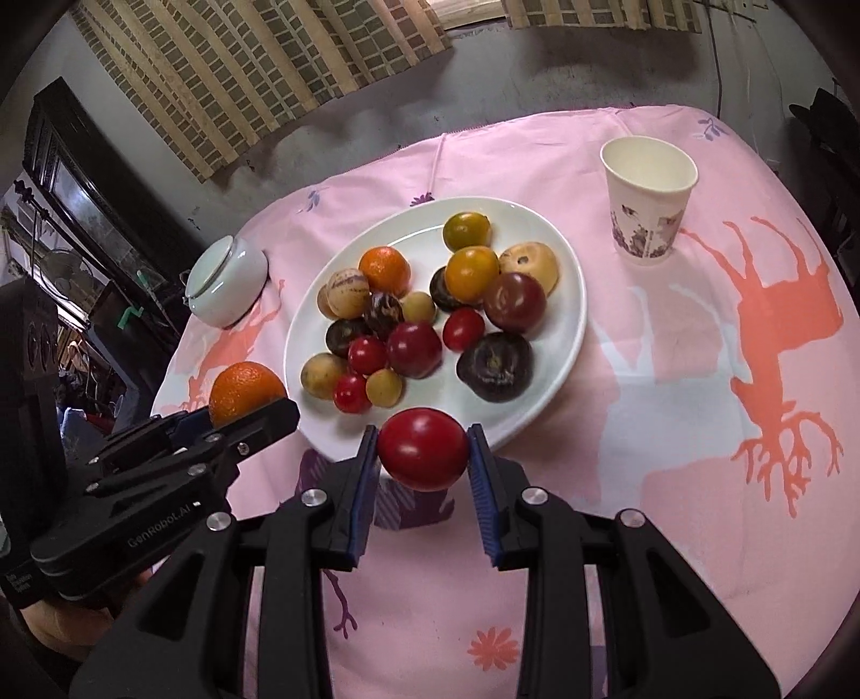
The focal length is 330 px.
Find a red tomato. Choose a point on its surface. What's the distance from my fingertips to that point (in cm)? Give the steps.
Where the fingertips would meet: pixel (428, 443), depth ≈ 12.9 cm
Red tomato: pixel (422, 445), depth ≈ 10.5 cm
Forward = object depth - fingertip depth = 10.5 - 12.9 = -2.4 cm
Right of the fingertips ≈ -0.2 cm
Down from the fingertips ≈ -0.6 cm
Total distance = √(forward² + right² + down²) = √((-2.4)² + (-0.2)² + (-0.6)²) = 2.5 cm
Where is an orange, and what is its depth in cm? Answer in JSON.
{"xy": [246, 386], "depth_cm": 13.9}
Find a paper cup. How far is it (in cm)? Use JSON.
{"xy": [652, 178], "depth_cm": 18.2}
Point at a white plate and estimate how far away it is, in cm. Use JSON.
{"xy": [413, 232], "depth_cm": 31.2}
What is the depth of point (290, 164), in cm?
90.1
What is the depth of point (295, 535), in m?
0.06
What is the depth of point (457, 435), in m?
0.11
